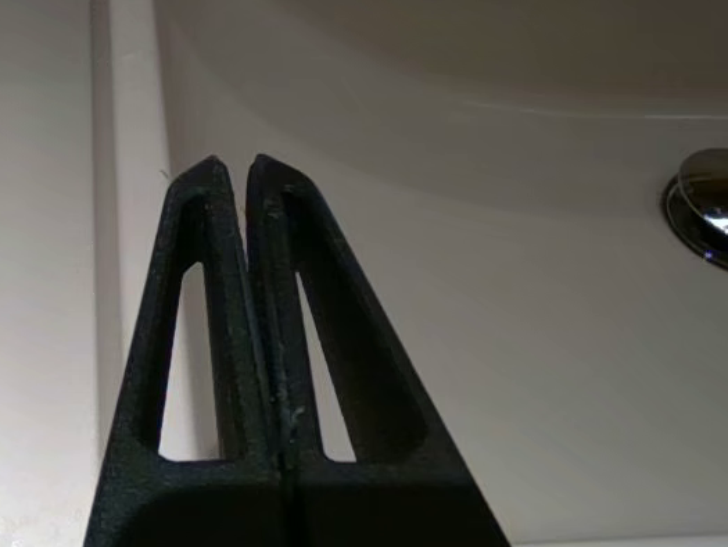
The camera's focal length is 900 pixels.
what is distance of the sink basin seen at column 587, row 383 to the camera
Approximately 40.7 cm.
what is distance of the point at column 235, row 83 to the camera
Approximately 40.1 cm.
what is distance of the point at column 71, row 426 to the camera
Approximately 26.6 cm.
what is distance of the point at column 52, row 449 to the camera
Approximately 26.0 cm.
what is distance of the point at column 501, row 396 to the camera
Approximately 39.0 cm.
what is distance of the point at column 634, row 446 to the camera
Approximately 39.1 cm.
